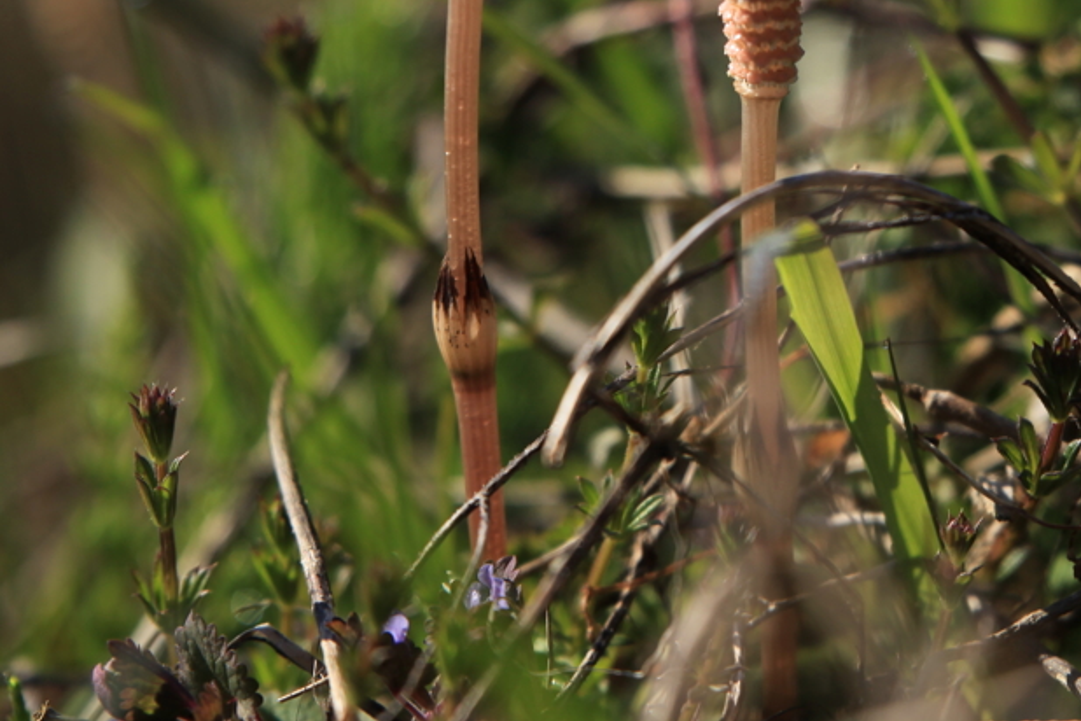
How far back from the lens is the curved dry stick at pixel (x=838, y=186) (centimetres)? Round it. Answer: Roughly 18 cm from the viewpoint.
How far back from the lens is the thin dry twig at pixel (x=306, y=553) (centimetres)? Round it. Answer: Roughly 19 cm from the viewpoint.
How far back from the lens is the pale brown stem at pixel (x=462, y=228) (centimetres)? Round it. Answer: Roughly 18 cm from the viewpoint.
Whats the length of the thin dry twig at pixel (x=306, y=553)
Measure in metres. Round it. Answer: Looks like 0.04 m.
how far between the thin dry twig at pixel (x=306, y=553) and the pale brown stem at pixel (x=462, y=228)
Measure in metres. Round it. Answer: That's roughly 0.04 m.
